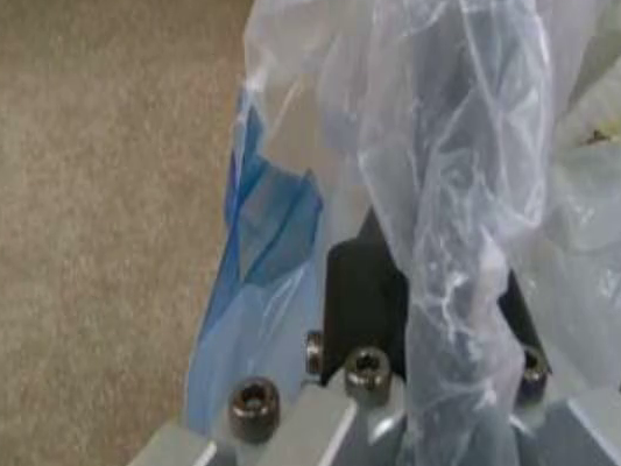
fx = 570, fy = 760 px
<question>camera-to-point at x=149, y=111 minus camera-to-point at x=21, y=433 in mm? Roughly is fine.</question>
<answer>182</answer>
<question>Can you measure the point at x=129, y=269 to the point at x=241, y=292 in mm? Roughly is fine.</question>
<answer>357</answer>
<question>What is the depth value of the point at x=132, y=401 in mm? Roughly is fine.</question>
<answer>455</answer>
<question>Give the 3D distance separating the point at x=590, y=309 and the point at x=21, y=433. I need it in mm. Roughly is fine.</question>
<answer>416</answer>
